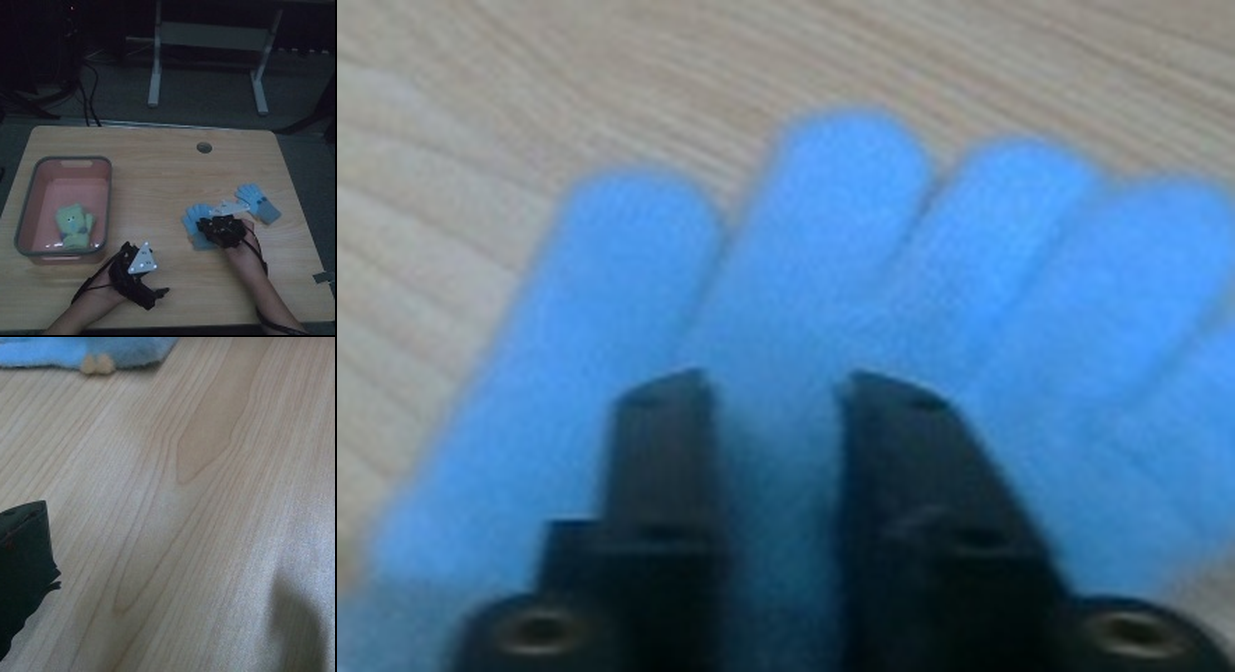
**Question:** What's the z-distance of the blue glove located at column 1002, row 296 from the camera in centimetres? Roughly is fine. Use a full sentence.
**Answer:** From the look of it, the blue glove located at column 1002, row 296 is 12 cm from the camera.

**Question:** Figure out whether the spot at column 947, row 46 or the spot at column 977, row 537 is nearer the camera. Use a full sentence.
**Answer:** Comparing the spot at column 977, row 537 with the spot at column 947, row 46, the nearer to the camera is the spot at column 977, row 537.

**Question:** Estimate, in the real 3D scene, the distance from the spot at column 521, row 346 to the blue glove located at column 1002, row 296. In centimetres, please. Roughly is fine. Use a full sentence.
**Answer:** The real-world distance between the spot at column 521, row 346 and the blue glove located at column 1002, row 296 is approximately 5 cm.

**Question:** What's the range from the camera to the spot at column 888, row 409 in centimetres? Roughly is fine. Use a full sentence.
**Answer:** Relative to the camera, the spot at column 888, row 409 sits at a depth of 9 cm.

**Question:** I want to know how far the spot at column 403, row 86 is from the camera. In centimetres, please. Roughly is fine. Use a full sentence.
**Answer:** In camera coordinates, the spot at column 403, row 86 has a depth of 15 cm.

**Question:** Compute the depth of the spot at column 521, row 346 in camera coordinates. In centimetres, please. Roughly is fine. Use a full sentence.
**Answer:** From the viewpoint of this photo, the spot at column 521, row 346 is 11 cm away.

